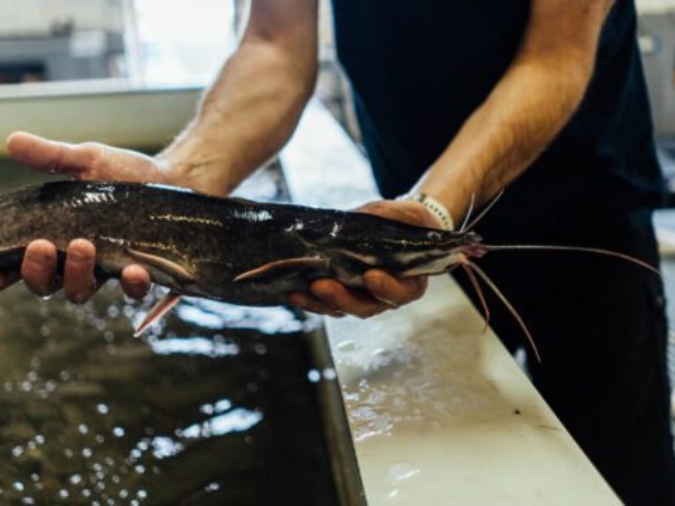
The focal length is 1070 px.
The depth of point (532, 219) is 1297 mm.
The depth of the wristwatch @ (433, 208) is 1089 mm.
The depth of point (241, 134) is 1298 mm.
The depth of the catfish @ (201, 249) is 1053 mm.
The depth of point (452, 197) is 1097 mm.
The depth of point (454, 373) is 1069 mm.
